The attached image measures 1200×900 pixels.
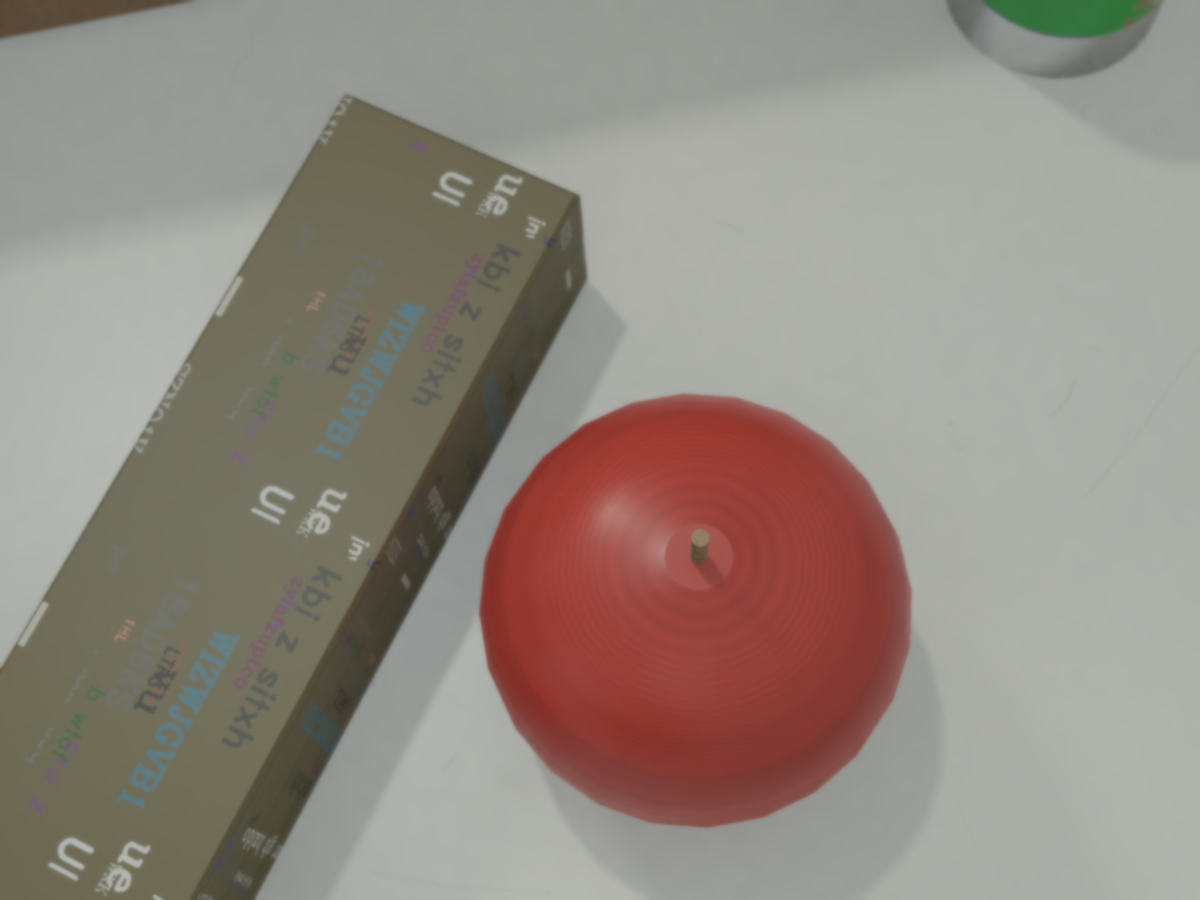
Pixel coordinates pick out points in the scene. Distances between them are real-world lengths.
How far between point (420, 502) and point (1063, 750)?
0.390 ft

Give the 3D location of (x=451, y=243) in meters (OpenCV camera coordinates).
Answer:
(-0.025, -0.035, 0.310)

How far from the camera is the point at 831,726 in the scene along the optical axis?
0.270 metres

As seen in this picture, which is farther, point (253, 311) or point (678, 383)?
point (678, 383)

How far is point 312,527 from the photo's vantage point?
294mm

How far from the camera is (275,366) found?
30.3 cm

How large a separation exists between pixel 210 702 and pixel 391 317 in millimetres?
70

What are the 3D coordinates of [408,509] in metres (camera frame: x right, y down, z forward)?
(-0.031, 0.010, 0.296)

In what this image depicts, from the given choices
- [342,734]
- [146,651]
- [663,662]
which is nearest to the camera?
[663,662]

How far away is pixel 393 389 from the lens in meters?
0.301

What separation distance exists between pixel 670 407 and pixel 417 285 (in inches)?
2.08

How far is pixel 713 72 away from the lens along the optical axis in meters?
0.360

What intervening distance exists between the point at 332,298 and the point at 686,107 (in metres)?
0.090

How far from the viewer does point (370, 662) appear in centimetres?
31.6

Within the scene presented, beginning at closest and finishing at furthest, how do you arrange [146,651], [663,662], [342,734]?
[663,662] < [146,651] < [342,734]

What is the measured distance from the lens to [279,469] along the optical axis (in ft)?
0.977

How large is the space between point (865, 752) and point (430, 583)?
8.2 cm

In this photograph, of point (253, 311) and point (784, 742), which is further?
point (253, 311)

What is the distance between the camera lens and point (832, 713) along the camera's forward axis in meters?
0.268

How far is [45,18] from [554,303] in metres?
0.122

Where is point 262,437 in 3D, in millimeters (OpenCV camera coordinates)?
(-55, -2, 300)

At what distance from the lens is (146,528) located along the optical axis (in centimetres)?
29.5
